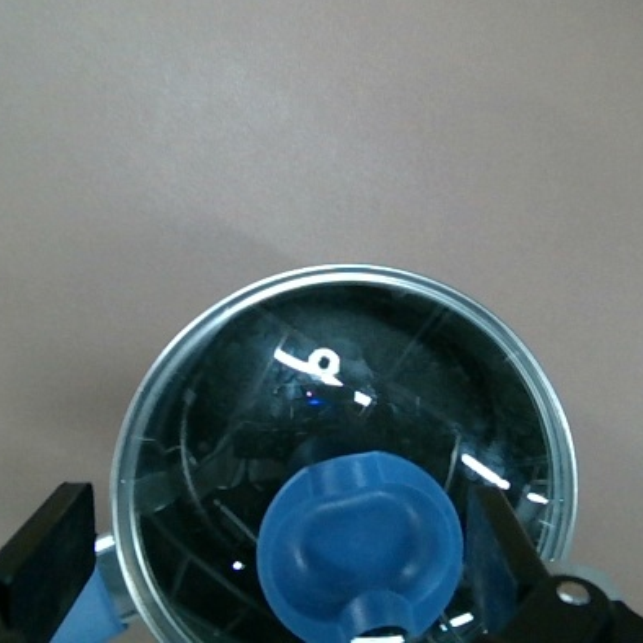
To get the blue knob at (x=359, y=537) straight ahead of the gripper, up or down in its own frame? down
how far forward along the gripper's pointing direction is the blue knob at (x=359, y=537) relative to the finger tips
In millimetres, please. 19 mm
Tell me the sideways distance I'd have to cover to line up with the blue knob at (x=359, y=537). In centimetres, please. right by 2 cm
